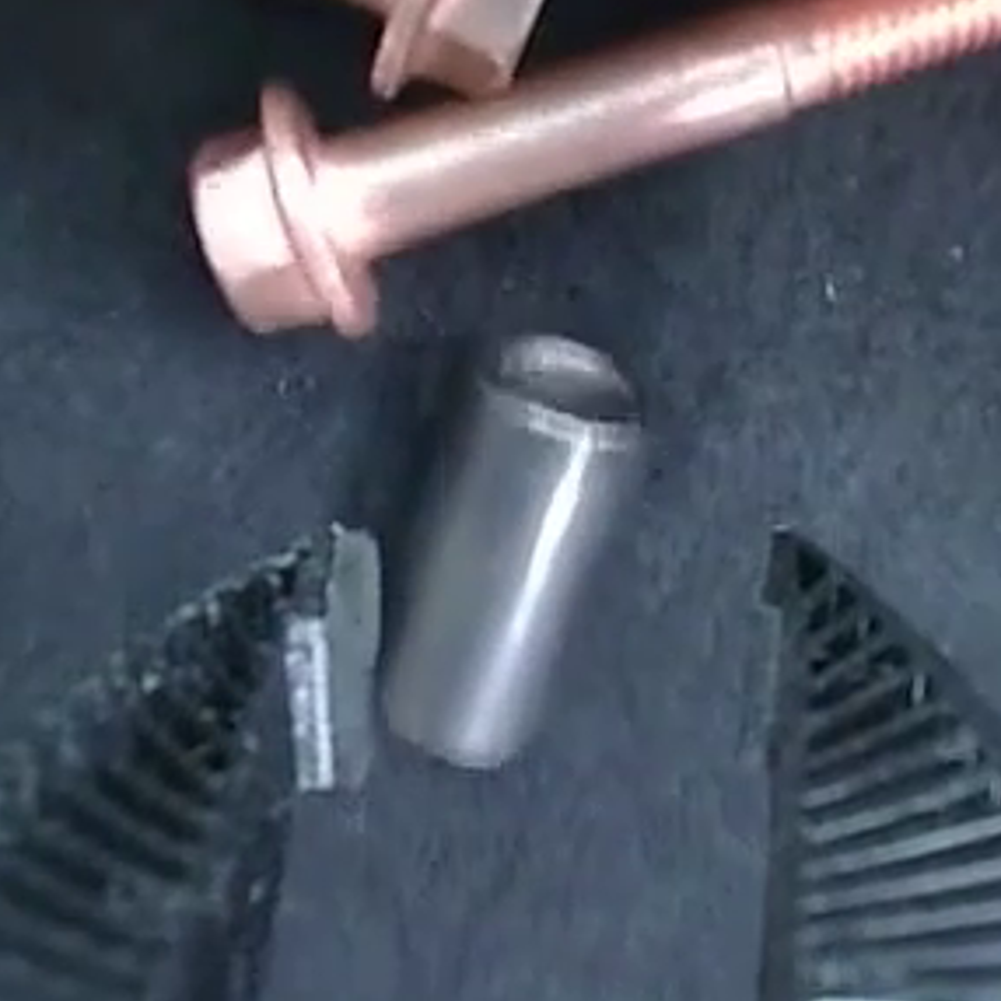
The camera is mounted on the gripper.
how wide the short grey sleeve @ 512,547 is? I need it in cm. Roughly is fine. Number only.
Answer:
2
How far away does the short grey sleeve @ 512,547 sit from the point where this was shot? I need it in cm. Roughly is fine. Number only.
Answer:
14
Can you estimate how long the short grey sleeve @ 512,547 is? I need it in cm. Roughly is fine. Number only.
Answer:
4
